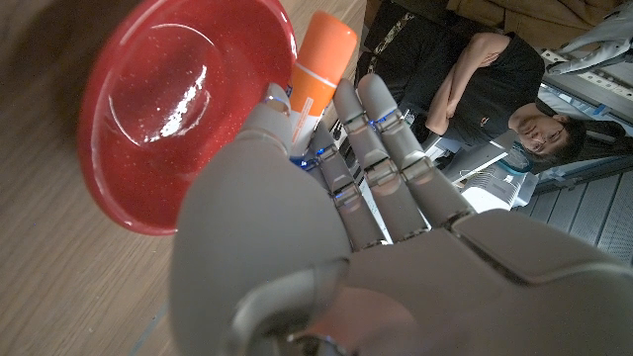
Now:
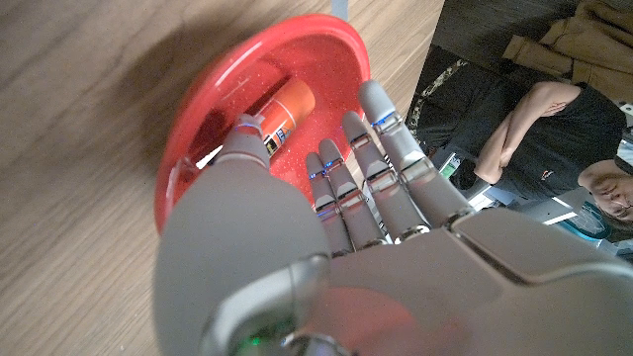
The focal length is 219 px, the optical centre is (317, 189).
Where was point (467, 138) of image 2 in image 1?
[418, 94]
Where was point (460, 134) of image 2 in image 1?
[412, 90]
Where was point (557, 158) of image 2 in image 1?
[492, 105]
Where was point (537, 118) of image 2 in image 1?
[475, 69]
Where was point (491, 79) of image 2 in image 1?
[436, 32]
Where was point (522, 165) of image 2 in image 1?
[465, 115]
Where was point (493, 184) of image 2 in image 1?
[442, 135]
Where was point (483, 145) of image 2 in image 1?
[432, 99]
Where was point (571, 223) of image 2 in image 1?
[504, 162]
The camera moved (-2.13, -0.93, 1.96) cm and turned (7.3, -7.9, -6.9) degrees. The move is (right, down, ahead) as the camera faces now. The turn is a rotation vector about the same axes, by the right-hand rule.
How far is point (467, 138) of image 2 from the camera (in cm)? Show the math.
Same point in image 1: (418, 94)
Lens distortion: small, but non-square pixels can throw off triangulation
Depth by eye ≈ 118.4 cm
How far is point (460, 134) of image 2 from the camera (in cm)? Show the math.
Same point in image 1: (412, 90)
Lens distortion: small, but non-square pixels can throw off triangulation
Depth by eye ≈ 118.4 cm
